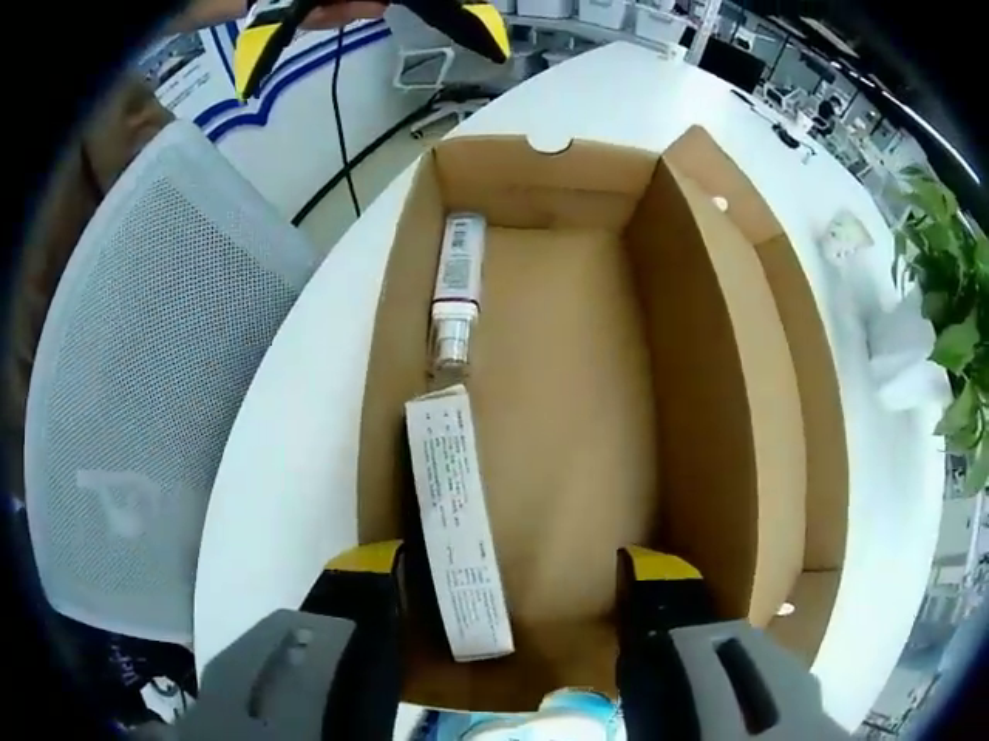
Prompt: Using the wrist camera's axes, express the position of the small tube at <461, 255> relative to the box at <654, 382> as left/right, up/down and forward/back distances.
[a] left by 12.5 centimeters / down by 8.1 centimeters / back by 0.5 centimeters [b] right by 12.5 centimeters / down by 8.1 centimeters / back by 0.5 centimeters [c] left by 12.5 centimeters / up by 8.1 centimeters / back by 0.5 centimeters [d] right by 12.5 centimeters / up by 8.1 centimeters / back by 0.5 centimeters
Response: c

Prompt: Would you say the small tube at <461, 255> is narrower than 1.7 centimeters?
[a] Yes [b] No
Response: b

